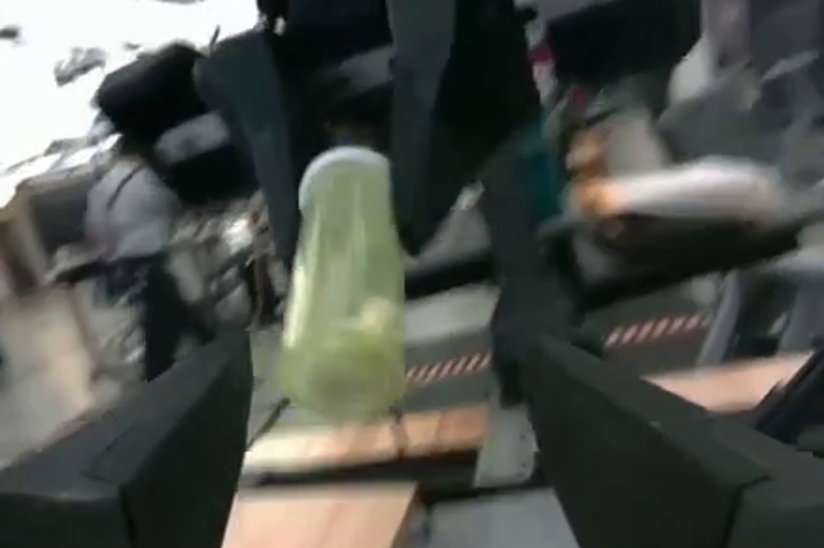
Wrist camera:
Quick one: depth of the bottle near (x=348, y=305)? 116 millimeters
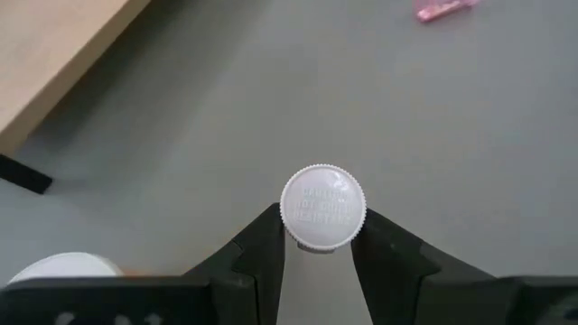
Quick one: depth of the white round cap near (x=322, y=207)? 85 millimeters
